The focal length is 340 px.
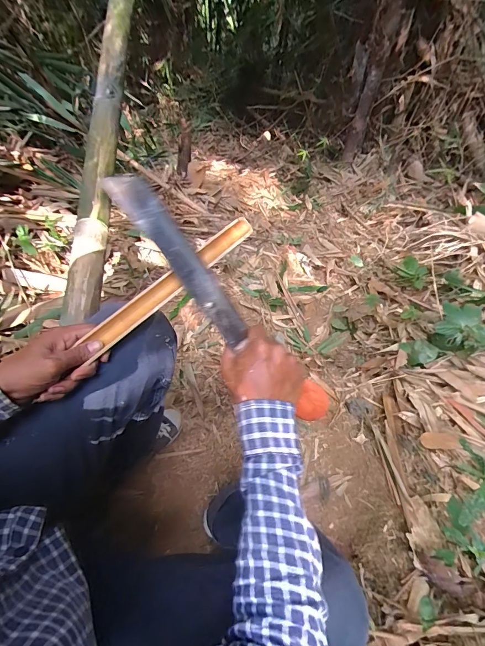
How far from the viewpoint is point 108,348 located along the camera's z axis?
414mm

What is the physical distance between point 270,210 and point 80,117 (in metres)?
1.35

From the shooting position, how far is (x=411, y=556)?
2.179 feet

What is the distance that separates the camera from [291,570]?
12.10 inches

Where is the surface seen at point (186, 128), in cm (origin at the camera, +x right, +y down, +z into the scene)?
(-31.0, -107.5, 186.4)

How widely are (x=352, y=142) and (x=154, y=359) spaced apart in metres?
2.62

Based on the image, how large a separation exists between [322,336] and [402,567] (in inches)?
35.57

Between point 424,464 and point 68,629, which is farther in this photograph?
point 424,464

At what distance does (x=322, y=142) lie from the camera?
209.6cm

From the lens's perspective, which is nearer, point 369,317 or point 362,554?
point 362,554

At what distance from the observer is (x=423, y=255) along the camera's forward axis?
156.4cm

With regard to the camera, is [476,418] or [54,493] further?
[476,418]

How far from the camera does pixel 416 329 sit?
1.26m

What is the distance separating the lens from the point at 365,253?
77.56 inches

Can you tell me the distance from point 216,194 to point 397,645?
216.1 cm

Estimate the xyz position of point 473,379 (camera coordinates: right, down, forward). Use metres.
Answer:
(0.687, 0.168, 1.003)

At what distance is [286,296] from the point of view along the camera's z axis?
5.167ft

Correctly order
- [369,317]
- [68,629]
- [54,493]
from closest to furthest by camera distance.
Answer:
[68,629] → [54,493] → [369,317]

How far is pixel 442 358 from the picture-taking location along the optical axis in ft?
3.42

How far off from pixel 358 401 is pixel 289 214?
175.1 centimetres

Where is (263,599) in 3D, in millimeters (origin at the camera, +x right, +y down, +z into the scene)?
(18, 244, 298)

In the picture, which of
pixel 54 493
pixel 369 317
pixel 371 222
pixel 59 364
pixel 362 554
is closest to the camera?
pixel 59 364

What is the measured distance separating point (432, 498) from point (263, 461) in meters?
0.61
